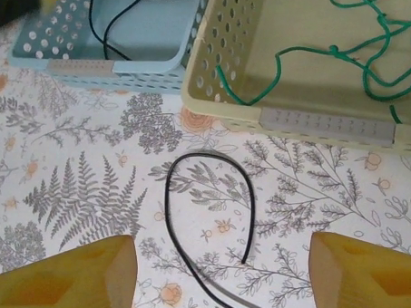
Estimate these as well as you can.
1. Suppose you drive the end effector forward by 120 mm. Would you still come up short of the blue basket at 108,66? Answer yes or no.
yes
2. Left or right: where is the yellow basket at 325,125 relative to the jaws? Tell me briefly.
Right, no doubt.
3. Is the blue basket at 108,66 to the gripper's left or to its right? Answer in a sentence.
For the blue basket at 108,66, it's left.
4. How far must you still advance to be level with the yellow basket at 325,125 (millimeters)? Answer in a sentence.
The yellow basket at 325,125 is 118 mm ahead.
